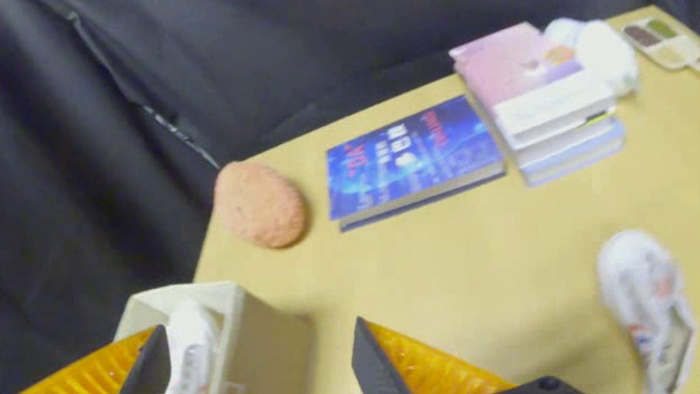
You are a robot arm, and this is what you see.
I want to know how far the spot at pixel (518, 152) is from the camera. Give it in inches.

16.7 in

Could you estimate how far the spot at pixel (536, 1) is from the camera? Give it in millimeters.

610 mm

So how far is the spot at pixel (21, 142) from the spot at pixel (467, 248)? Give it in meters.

0.783 m

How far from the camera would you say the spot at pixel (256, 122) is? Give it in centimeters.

87.0 cm

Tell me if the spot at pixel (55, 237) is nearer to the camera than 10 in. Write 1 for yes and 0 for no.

0

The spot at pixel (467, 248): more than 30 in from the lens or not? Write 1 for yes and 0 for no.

0

